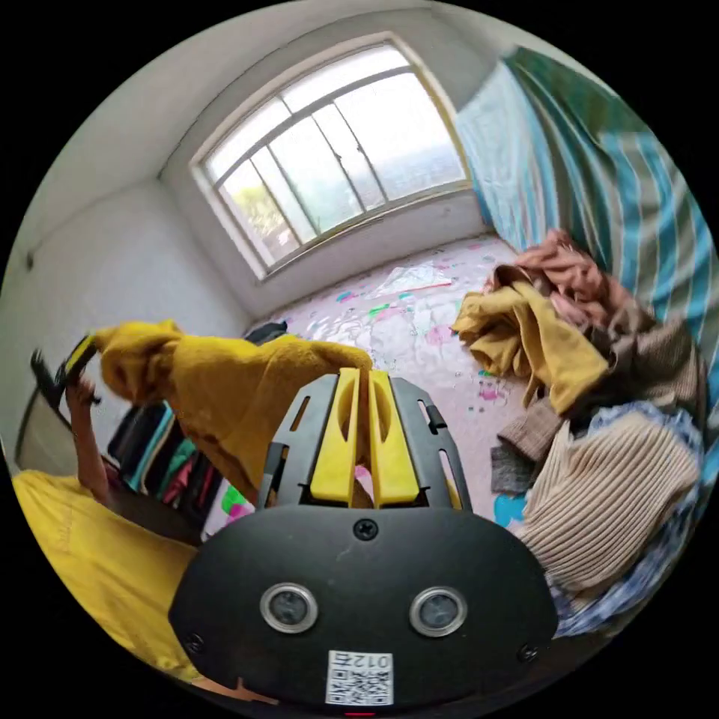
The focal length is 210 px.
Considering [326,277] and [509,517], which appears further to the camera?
[326,277]

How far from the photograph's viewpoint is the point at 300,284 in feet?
7.11

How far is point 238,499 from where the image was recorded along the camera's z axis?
0.59 meters

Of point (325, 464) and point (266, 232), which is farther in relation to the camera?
point (266, 232)

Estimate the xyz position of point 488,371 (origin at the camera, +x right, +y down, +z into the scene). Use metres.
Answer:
(0.384, 0.016, 0.546)

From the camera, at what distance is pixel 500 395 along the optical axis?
0.48 m

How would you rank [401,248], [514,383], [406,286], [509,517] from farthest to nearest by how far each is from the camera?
1. [401,248]
2. [406,286]
3. [514,383]
4. [509,517]

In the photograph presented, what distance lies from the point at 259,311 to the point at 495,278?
8.861 ft

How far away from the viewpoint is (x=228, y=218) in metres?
1.70

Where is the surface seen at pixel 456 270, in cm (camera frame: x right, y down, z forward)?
(60.4, -58.3, 112.8)

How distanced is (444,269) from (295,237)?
159.5 cm

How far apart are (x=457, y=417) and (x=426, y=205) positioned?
171.0cm

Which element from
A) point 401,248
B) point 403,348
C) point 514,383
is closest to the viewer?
point 514,383

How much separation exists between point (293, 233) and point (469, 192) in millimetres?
1726

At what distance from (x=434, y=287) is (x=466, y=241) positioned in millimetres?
870

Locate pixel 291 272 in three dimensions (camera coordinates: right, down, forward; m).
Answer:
(-0.727, -1.005, 2.075)

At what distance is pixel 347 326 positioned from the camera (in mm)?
1199

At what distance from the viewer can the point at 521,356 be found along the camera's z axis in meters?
0.47

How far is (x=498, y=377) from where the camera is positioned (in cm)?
52.5

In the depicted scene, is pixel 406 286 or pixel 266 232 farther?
pixel 266 232

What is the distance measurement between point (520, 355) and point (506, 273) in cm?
26.5

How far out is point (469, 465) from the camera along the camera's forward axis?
1.318 ft

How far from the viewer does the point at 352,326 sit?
1176mm
